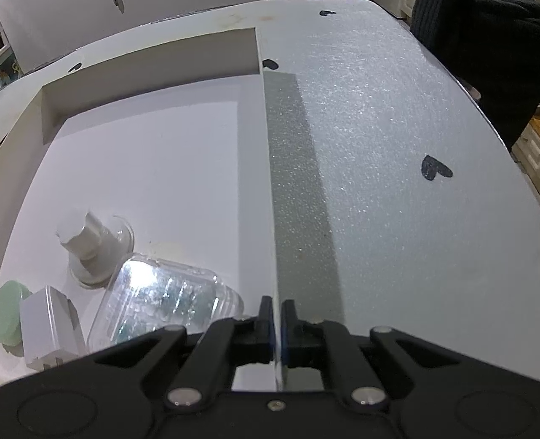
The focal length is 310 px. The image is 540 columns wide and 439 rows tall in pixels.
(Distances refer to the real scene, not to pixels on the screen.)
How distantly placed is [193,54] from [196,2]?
0.884 metres

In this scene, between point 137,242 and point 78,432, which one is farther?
point 137,242

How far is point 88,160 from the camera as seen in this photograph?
262 mm

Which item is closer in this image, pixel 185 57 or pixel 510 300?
pixel 510 300

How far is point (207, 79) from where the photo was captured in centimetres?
30.9

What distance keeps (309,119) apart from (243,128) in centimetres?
5.7

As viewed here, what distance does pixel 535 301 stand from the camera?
14.9 centimetres

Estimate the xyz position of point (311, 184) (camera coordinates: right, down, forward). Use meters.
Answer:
(0.029, -0.024, 0.217)

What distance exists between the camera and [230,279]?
0.599 ft

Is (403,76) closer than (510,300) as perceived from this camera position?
No

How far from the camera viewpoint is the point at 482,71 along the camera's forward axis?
0.384m

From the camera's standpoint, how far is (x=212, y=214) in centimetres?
21.0

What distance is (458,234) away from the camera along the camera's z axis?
0.184 metres

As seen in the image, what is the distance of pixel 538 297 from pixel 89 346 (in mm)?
298

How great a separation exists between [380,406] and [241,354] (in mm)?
49

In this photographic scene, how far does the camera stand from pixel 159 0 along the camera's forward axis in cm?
87.5

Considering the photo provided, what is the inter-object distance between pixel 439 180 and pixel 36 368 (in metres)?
0.307

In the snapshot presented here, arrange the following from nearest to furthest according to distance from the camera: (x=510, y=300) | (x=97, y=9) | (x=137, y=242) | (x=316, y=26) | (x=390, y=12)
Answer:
(x=510, y=300) < (x=137, y=242) < (x=316, y=26) < (x=97, y=9) < (x=390, y=12)

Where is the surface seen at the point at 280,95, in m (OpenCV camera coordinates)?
(0.009, -0.118, 0.282)

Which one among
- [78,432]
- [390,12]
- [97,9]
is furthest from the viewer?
[390,12]

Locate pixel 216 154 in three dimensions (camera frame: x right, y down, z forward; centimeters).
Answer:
(-4.2, -5.1, 24.2)

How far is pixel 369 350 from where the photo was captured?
0.078 metres
